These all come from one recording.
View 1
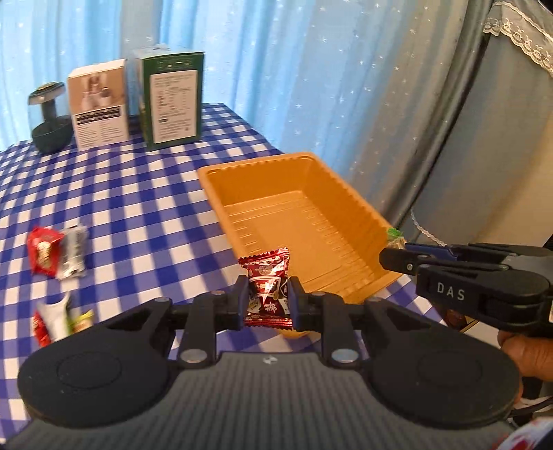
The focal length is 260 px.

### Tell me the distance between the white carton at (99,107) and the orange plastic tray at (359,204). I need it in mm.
The distance is about 562 mm.

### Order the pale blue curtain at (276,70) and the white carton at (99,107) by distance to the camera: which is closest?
Pretty sure it's the white carton.

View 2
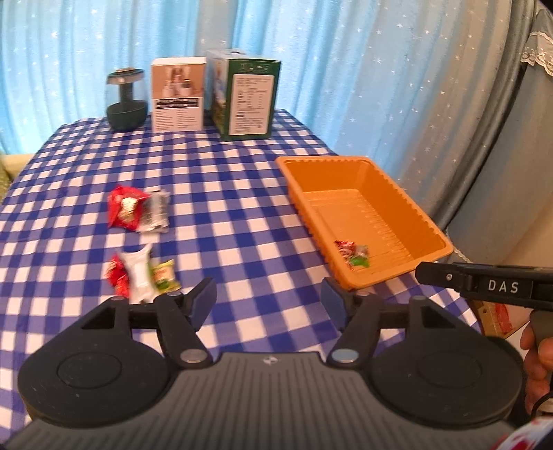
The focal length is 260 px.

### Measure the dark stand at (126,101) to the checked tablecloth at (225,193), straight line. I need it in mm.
Estimated: 426 mm.

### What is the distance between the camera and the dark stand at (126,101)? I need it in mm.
Approximately 567 mm.

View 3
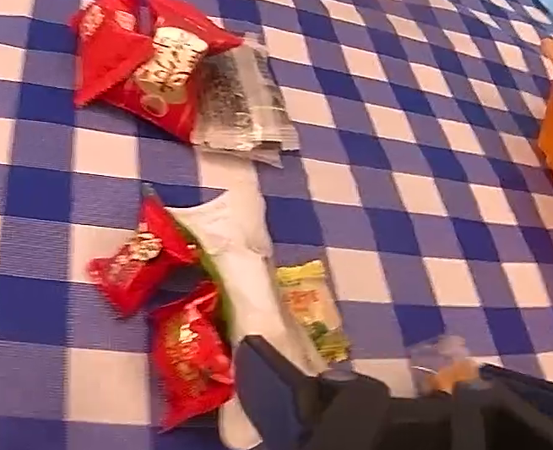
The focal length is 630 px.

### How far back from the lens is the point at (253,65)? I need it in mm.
317 mm.

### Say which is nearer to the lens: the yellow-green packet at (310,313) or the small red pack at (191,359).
The small red pack is closer to the camera.

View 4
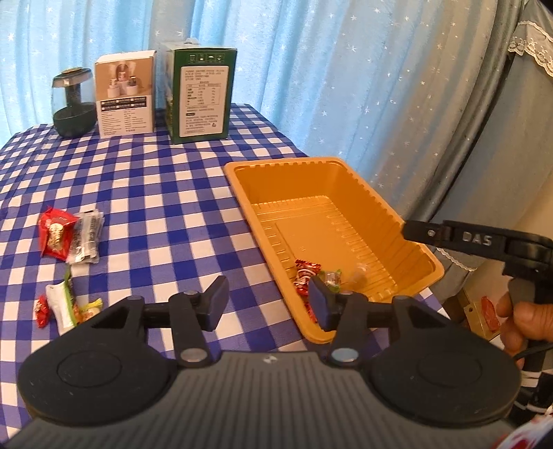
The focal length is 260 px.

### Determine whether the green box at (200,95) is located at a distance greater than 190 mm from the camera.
yes

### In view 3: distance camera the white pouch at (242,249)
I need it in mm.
Approximately 236 mm.

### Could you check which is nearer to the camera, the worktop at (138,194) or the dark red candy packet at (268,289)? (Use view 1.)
The dark red candy packet is closer.

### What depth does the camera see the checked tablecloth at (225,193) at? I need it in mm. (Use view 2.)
I'd say 454 mm.

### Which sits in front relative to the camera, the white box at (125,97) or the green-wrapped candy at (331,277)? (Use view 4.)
The green-wrapped candy, I think.

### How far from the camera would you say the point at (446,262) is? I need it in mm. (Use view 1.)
136 mm, roughly.

